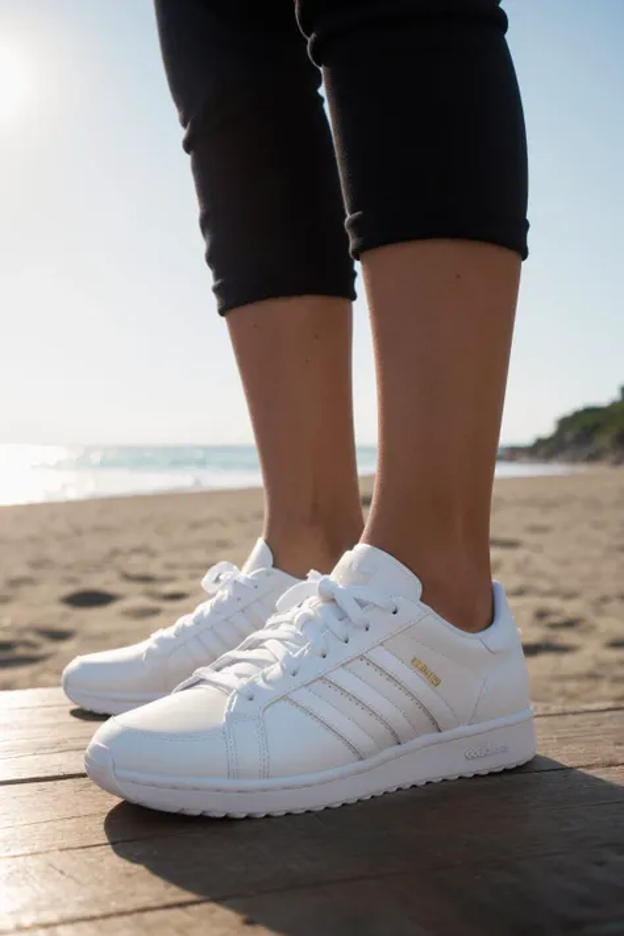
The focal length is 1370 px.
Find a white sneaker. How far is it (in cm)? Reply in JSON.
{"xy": [331, 703], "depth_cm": 77.7}
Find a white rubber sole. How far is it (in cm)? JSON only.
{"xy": [329, 785], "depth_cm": 76.2}
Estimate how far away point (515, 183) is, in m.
0.790
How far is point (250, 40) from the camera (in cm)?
96.1
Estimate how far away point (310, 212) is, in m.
0.982
